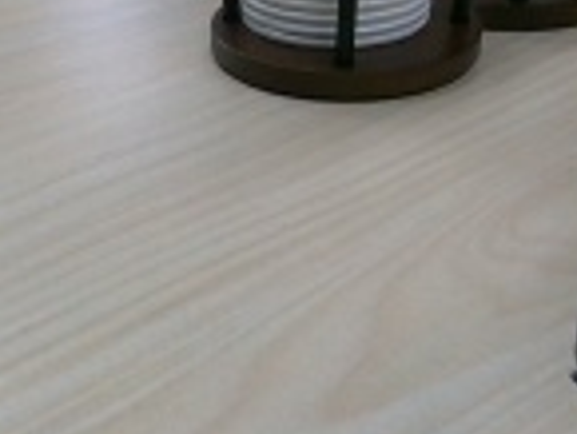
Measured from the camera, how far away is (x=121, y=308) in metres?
0.217

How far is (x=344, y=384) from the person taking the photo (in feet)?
0.655

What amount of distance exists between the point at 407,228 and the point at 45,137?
126 millimetres

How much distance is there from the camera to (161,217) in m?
0.252

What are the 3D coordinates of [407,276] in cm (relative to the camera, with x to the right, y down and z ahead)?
(3.0, 1.5, 23.3)

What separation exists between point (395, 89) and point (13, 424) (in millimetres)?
189

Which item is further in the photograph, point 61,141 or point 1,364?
point 61,141

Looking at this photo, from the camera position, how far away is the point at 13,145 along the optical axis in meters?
0.286

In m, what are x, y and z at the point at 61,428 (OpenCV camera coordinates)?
(-0.048, 0.045, 0.182)

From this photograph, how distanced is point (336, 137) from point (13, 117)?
0.379 ft

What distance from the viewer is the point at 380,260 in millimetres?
239

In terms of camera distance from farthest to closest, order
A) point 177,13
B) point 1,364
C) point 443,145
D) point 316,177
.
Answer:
point 177,13 > point 443,145 > point 316,177 > point 1,364

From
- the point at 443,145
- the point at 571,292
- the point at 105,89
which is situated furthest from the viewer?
the point at 105,89

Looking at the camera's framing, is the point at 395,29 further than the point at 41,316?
Yes

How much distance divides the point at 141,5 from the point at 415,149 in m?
0.177

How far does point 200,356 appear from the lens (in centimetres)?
20.4

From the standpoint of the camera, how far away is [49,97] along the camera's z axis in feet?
1.044

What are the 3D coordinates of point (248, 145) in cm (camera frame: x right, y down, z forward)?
(-1.4, -2.4, 29.1)

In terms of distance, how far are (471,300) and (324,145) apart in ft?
0.281

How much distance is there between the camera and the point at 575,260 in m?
0.243

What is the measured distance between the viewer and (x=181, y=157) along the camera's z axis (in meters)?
0.282
